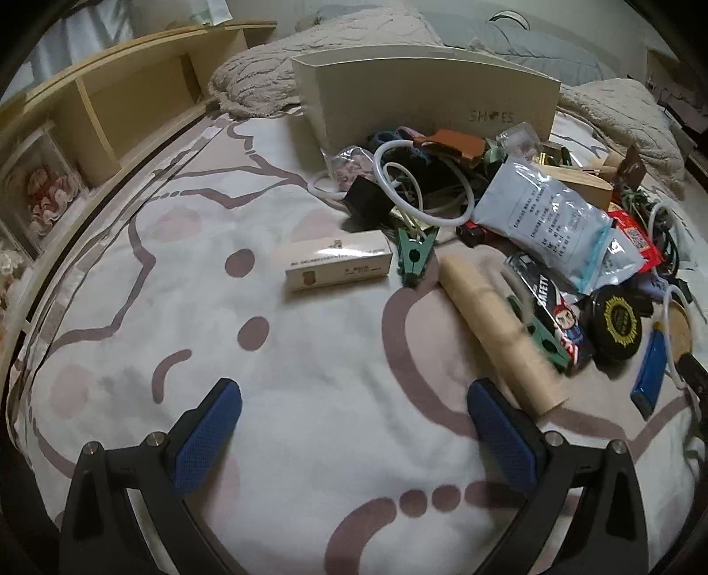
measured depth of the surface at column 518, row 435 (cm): 6.7
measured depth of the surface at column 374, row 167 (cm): 16.0
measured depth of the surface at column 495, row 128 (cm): 22.5
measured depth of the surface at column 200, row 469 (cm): 6.7
